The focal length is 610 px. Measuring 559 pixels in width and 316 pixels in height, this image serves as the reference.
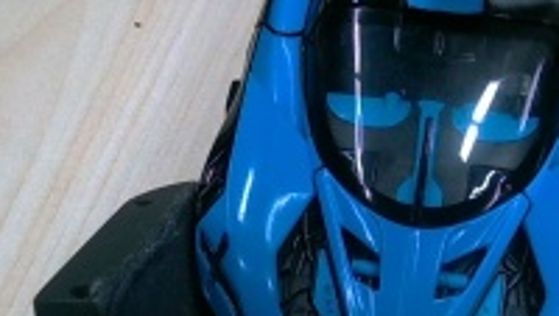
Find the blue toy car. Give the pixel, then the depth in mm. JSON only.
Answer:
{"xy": [417, 194], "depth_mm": 78}

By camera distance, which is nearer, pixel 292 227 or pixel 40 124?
pixel 292 227

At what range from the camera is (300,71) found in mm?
86

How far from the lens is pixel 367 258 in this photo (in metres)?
0.076

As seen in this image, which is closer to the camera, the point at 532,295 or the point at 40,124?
the point at 532,295

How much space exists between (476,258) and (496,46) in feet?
0.099

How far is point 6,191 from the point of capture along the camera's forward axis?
0.128m

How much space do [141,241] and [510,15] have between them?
5.8 centimetres

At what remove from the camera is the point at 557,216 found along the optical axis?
0.243 feet

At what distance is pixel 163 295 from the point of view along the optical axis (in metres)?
0.078

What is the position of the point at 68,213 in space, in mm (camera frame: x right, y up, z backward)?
(-41, -11, -124)

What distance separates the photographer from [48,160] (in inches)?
5.12

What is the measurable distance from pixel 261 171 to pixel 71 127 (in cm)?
6.5

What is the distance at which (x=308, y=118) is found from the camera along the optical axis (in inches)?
3.30

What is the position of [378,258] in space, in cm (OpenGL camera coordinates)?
(1.3, -1.3, -7.6)

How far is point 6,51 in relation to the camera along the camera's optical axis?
0.476 ft

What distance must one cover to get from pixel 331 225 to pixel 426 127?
0.061 ft
